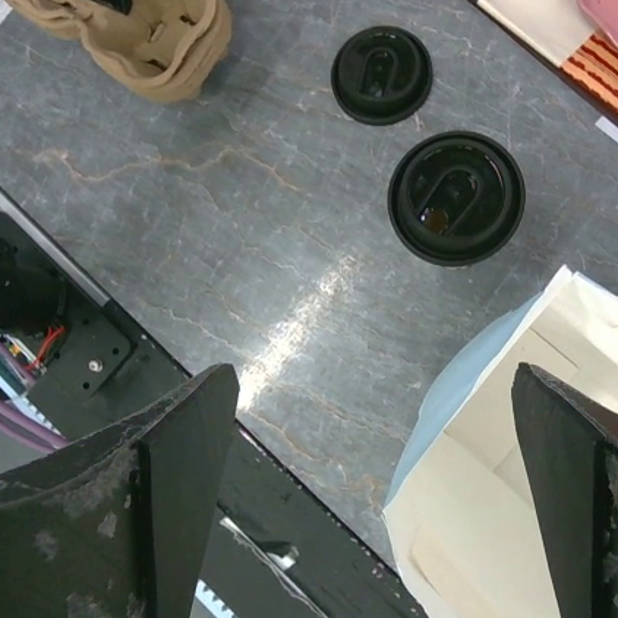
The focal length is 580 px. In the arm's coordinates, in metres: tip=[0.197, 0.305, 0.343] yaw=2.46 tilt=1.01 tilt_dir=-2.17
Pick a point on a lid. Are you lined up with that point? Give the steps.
Lid: at (381, 69)
Spot straight below the gripper: (431, 378)
Error right in the image ≈ -0.035 m
Error up in the image ≈ 0.262 m
Image right, in the arm's axes = (cos(yaw), sin(yaw)) = (cos(2.46), sin(2.46)) = (-0.777, 0.630)
Image up, in the arm's axes = (-sin(yaw), cos(yaw)) = (-0.630, -0.777)
Move = error right × image right + error up × image up = -0.035 × (-0.777, 0.630) + 0.262 × (-0.630, -0.777) = (-0.138, -0.226) m
Target = tip + move = (0.197, 0.305) + (-0.138, -0.226) = (0.059, 0.079) m
Length of the move = √((-0.138)² + (-0.226)²) = 0.265 m
Lined up (within 0.02 m)? 0.265 ≥ 0.02, so no
